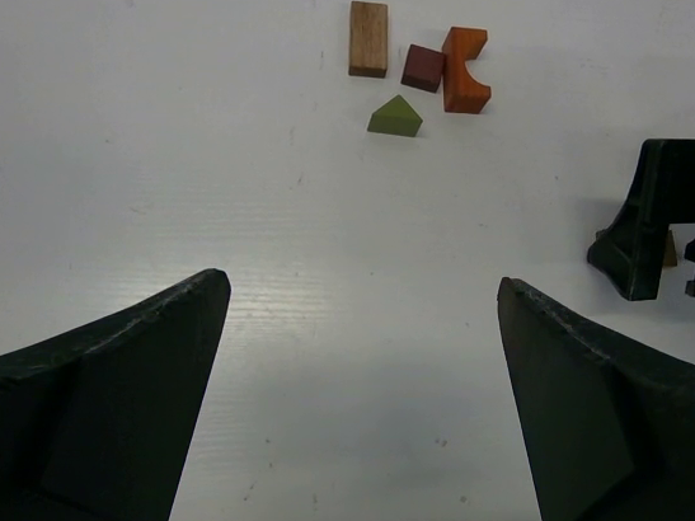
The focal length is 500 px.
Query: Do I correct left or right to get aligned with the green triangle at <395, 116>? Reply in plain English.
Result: From the hand's current position, the green triangle at <395, 116> is to the right.
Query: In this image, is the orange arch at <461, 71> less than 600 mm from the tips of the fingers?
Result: Yes
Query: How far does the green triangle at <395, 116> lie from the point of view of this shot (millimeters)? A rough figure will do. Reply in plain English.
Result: Relative to the camera, the green triangle at <395, 116> sits at a depth of 364 mm.
